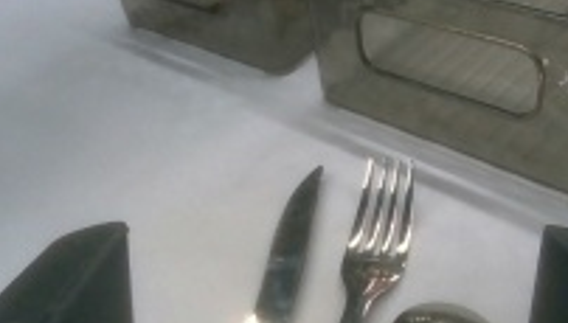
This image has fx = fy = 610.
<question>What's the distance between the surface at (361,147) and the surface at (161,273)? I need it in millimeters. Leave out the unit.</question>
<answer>111</answer>
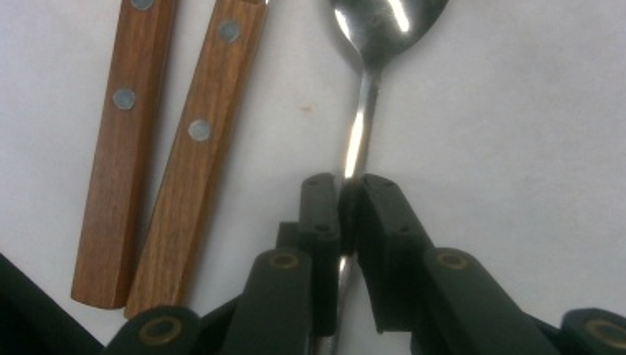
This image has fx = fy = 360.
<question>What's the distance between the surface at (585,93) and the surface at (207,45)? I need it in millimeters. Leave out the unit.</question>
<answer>110</answer>
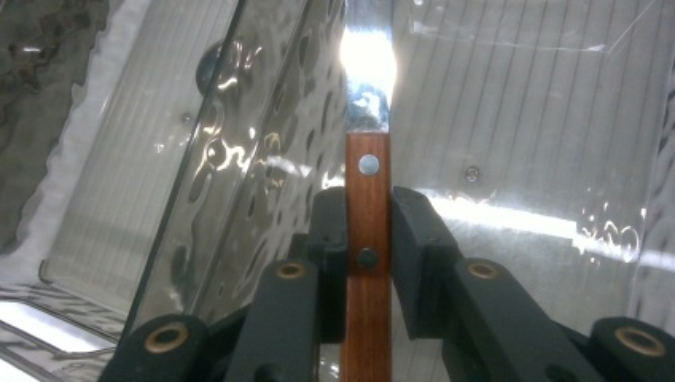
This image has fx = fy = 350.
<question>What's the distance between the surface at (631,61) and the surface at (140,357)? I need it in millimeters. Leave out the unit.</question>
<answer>231</answer>
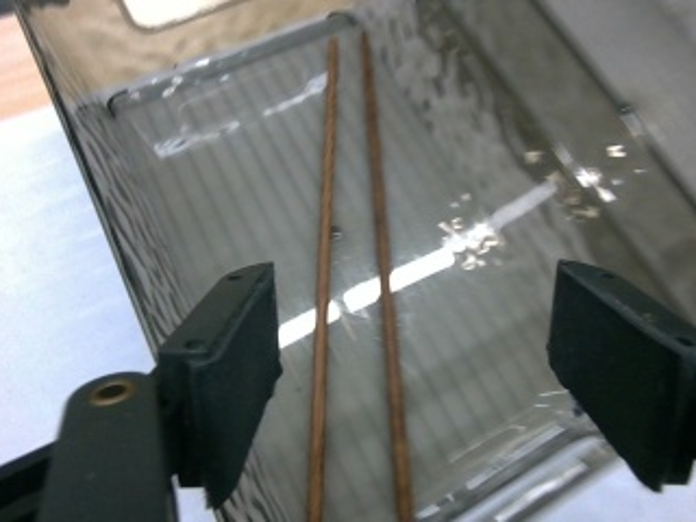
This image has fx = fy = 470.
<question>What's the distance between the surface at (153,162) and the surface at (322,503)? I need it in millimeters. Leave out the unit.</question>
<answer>183</answer>
